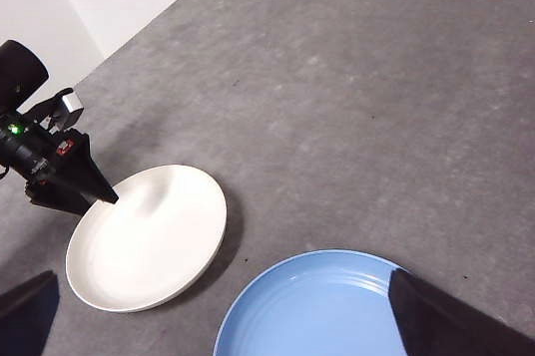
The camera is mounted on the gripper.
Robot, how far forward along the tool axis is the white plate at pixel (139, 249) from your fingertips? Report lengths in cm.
35.3 cm
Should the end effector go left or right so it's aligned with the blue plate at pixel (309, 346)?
right
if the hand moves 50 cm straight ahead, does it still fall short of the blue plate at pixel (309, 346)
no
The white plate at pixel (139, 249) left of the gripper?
yes
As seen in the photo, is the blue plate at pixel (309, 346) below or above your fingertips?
below
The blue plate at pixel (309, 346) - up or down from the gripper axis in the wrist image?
down
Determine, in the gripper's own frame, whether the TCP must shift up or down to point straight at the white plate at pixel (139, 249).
down
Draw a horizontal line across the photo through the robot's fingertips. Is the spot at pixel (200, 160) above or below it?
above
